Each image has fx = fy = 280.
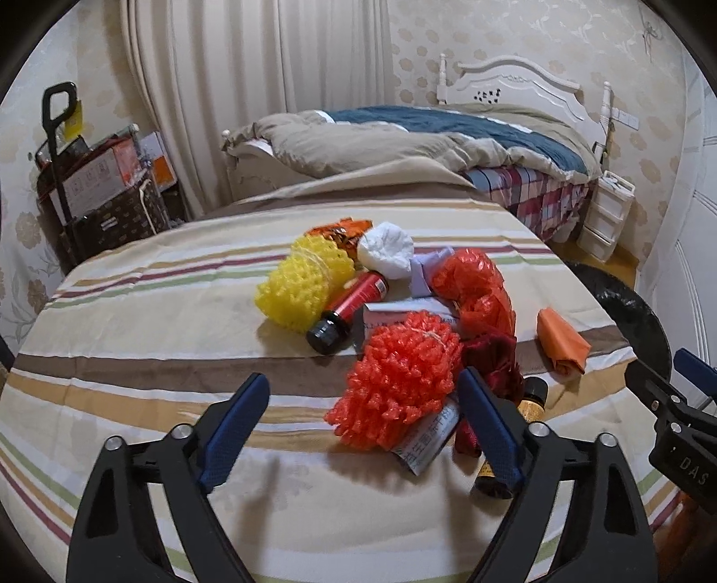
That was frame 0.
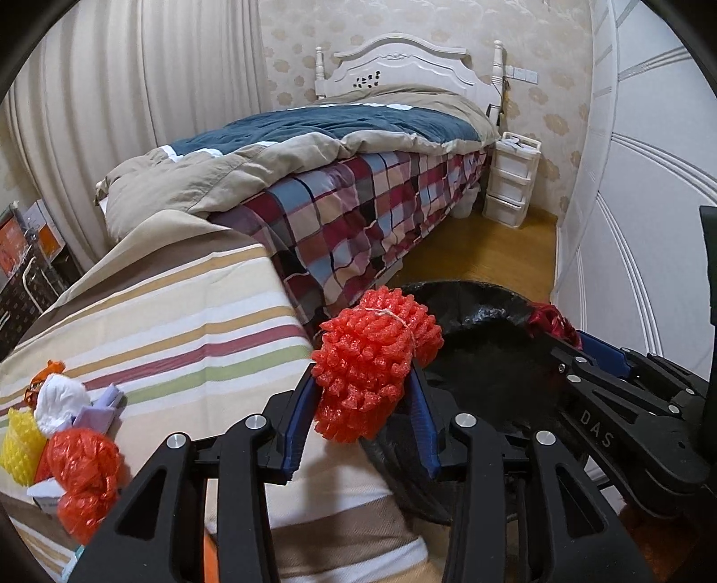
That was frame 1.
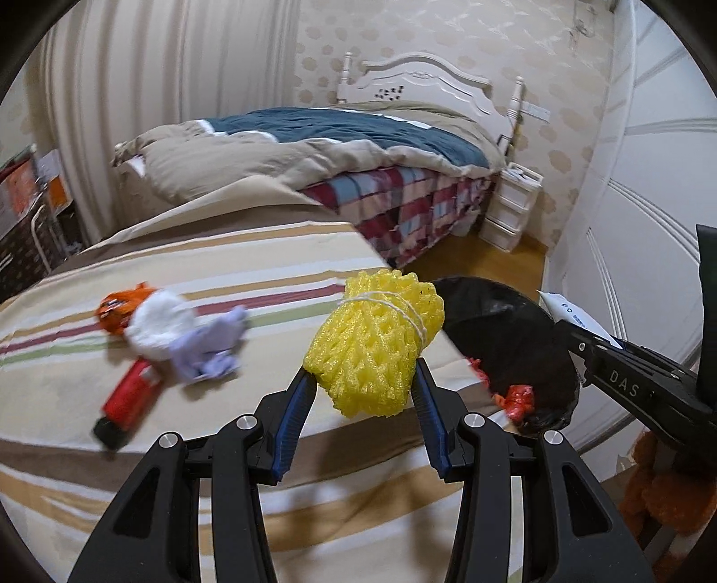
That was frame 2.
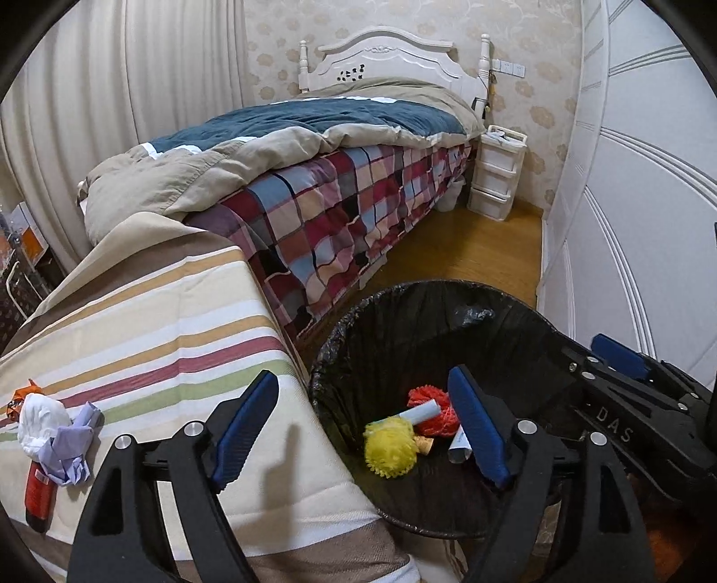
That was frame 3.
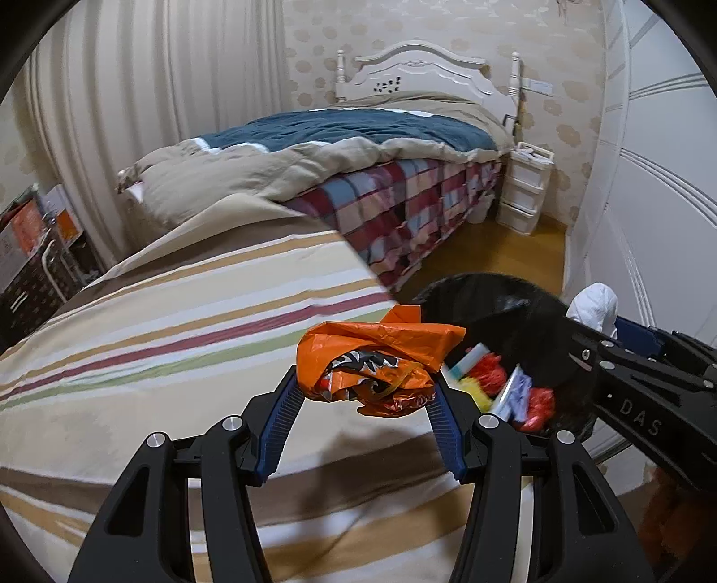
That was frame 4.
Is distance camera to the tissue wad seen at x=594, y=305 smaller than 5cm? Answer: no
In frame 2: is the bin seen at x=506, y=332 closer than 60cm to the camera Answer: yes
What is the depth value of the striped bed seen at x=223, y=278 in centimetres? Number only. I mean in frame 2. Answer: 23.4
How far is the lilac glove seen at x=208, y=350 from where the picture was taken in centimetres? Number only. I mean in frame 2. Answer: 15.4
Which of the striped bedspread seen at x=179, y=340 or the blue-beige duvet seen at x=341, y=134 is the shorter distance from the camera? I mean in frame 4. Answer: striped bedspread
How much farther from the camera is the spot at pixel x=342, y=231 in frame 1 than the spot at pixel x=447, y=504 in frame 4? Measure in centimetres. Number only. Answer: 46.5
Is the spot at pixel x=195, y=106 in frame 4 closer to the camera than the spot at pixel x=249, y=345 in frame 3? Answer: no
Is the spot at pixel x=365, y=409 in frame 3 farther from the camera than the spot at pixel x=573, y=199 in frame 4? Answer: no
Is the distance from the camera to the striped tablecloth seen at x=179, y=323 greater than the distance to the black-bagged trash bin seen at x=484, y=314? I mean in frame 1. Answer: no
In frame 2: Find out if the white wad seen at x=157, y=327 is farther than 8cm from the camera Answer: yes
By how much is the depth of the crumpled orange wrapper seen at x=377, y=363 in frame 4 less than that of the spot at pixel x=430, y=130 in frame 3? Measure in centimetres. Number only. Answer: 72.8
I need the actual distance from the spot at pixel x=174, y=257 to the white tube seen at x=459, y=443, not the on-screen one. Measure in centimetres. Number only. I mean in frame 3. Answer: 34.8
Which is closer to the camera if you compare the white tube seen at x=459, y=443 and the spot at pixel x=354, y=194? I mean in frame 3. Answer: white tube seen at x=459, y=443
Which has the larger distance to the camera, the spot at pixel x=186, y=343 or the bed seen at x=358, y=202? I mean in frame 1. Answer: bed seen at x=358, y=202
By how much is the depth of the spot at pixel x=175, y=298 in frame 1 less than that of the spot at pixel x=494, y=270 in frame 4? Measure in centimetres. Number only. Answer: 107.5
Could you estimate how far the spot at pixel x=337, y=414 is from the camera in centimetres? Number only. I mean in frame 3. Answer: 23.1
